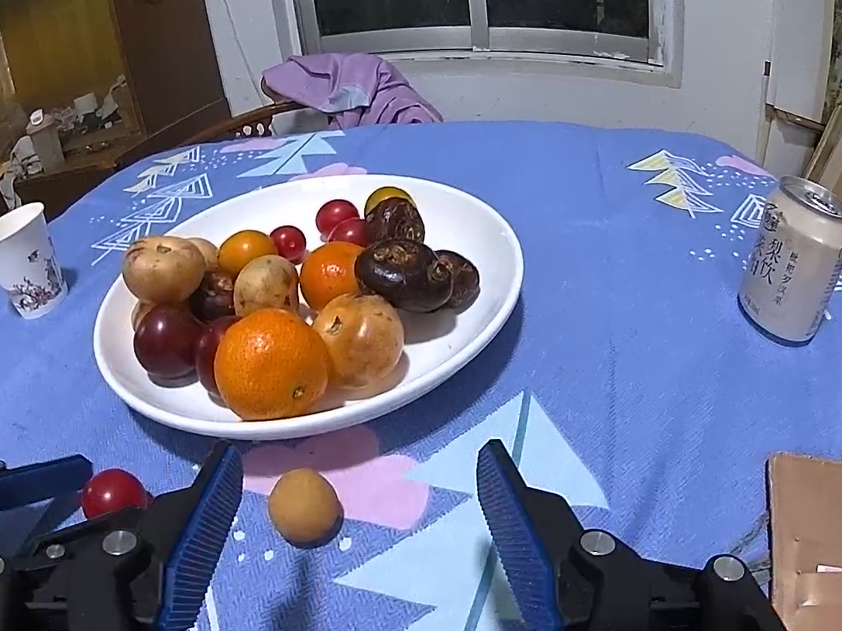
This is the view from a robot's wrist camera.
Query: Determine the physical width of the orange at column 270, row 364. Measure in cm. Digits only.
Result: 4.5
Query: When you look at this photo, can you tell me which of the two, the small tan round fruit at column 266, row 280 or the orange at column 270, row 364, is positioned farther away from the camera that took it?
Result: small tan round fruit
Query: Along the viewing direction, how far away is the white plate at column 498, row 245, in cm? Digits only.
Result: 27.1
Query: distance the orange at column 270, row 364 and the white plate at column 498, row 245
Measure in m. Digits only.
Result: 0.162
